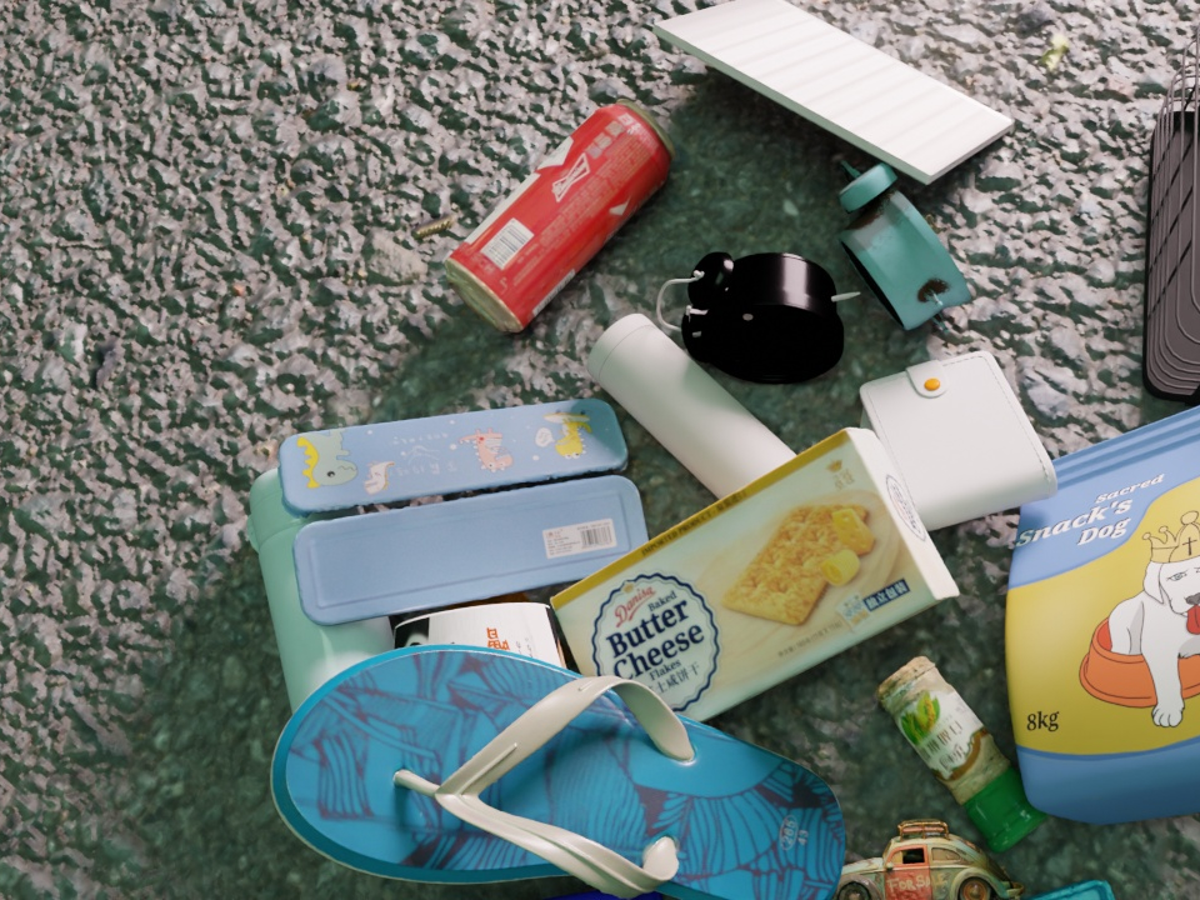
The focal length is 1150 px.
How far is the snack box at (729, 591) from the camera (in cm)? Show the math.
Edge pixels: (580, 671), (912, 499)
True span: about 20.9 cm
Span in the image = sqrt((912 - 580)^2 + (671 - 499)^2) = 374 px
Depth = focal length * true span / span in the image = 1150 * 20.9 / 374 = 64.3 cm
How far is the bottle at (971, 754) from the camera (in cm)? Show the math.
Edge pixels: (898, 670), (1025, 837)
True span: about 11.8 cm
Span in the image = sqrt((1025 - 898)^2 + (837 - 670)^2) = 210 px
Depth = focal length * true span / span in the image = 1150 * 11.8 / 210 = 64.6 cm
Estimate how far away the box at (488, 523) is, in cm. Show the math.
Edge pixels: (294, 549), (638, 493)
True span: about 21.1 cm
Span in the image = sqrt((638 - 294)^2 + (549 - 493)^2) = 349 px
Depth = focal length * true span / span in the image = 1150 * 21.1 / 349 = 69.5 cm
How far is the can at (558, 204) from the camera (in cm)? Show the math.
Edge pixels: (470, 307), (655, 122)
True span: about 17.5 cm
Span in the image = sqrt((655 - 470)^2 + (307 - 122)^2) = 262 px
Depth = focal length * true span / span in the image = 1150 * 17.5 / 262 = 76.8 cm
